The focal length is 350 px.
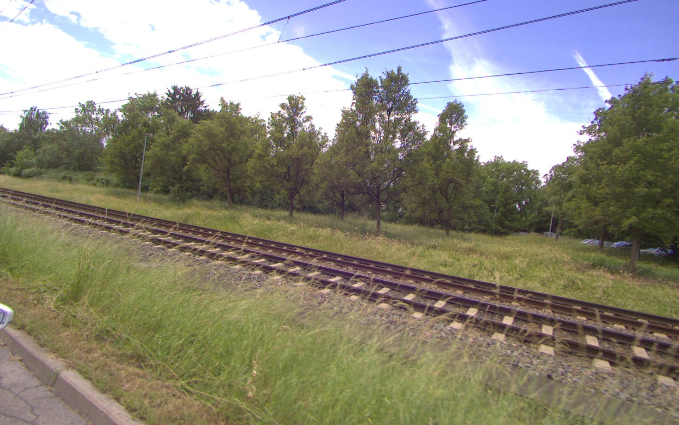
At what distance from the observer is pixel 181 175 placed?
35446 mm

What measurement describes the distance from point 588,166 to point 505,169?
164 ft

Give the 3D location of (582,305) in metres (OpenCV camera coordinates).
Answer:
(6.24, 2.08, 9.03)

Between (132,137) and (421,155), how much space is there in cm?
3102

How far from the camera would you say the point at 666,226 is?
15.7 meters

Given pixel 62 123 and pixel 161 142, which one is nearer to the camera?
pixel 161 142

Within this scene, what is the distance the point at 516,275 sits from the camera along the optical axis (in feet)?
41.5

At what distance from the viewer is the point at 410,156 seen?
73.3ft

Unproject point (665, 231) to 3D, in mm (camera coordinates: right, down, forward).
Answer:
(15113, 415, 16245)

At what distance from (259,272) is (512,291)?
7017 millimetres

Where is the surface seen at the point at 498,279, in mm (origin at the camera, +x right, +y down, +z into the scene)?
(5417, 1890, 12033)

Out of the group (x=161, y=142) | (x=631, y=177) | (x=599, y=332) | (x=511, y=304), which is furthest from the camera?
(x=161, y=142)

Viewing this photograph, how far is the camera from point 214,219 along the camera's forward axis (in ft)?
72.7

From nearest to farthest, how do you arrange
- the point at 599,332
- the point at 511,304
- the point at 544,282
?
the point at 599,332 < the point at 511,304 < the point at 544,282

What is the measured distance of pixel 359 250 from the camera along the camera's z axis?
16.9m

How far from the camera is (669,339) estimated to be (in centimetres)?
679

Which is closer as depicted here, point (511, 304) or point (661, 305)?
point (511, 304)

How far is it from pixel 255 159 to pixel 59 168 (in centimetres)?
5484

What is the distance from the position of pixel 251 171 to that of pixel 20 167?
58731 mm

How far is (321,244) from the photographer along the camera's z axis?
17.5m

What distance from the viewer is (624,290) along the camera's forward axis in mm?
11813

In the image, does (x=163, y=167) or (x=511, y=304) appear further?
(x=163, y=167)

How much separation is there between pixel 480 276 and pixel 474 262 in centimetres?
154
